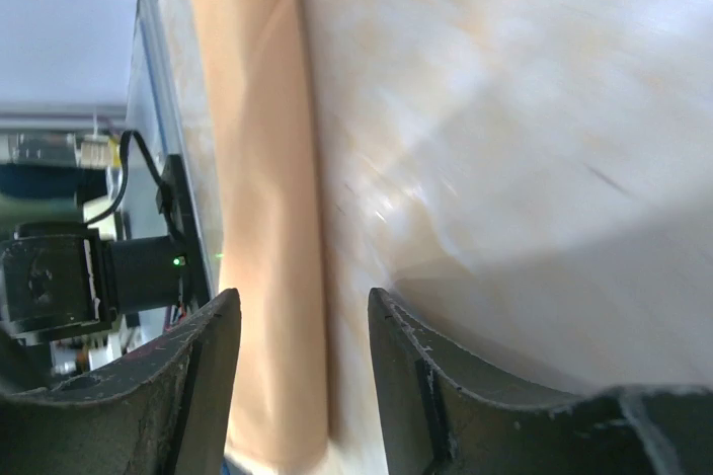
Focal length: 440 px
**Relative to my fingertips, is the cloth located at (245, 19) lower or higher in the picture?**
Higher

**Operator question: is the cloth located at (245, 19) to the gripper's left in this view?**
Yep

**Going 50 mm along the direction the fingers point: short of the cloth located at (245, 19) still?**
Yep

